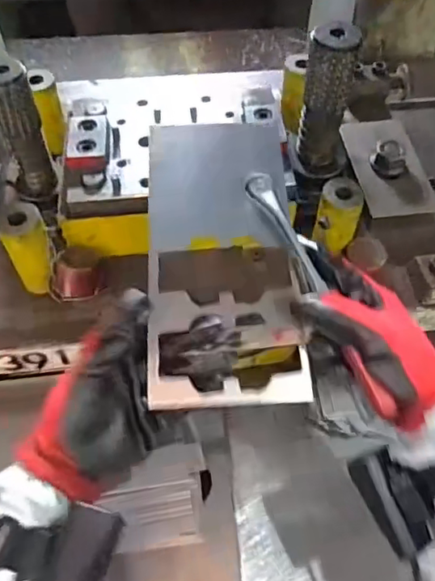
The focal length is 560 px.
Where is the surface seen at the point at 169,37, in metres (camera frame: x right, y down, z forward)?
(-0.123, -0.647, 1.386)

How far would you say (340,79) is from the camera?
0.502 metres

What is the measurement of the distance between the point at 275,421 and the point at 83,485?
0.922 ft

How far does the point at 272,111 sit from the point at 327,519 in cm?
43.2

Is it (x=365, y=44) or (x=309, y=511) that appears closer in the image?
(x=309, y=511)

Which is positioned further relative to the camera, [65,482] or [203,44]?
[203,44]

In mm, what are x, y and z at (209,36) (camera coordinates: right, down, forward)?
(-20, -660, 1402)

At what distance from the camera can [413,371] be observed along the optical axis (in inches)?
14.83

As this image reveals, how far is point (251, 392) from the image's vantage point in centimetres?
42.0

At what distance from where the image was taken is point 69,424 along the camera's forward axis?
37.5 centimetres

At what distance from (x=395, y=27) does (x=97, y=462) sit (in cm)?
90.3

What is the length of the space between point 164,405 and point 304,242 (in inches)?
6.50

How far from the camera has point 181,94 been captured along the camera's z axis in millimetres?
618

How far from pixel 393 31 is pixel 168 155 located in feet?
2.222

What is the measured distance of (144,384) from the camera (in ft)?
1.397

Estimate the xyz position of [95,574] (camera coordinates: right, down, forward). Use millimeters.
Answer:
(-70, 163, 340)

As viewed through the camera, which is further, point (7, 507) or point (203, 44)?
point (203, 44)

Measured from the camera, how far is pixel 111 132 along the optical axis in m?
0.570

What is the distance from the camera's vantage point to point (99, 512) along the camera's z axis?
353 mm

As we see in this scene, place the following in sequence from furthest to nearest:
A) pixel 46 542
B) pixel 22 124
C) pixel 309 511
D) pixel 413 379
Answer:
pixel 309 511, pixel 22 124, pixel 413 379, pixel 46 542

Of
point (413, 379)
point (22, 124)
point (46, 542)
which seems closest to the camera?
point (46, 542)

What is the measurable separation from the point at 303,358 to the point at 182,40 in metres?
1.191

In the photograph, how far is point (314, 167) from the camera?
605 mm
